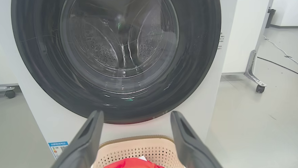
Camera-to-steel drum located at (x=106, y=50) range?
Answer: 47.1 cm
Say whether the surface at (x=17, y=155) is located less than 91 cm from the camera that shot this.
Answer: yes
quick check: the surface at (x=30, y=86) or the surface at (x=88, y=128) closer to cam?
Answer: the surface at (x=88, y=128)
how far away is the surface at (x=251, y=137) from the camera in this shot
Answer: 74.7 cm
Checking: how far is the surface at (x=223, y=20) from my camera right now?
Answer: 43.8 cm
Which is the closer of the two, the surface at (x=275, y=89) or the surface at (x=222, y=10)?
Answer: the surface at (x=222, y=10)
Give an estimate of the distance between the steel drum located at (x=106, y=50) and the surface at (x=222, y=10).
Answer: 31.1 cm
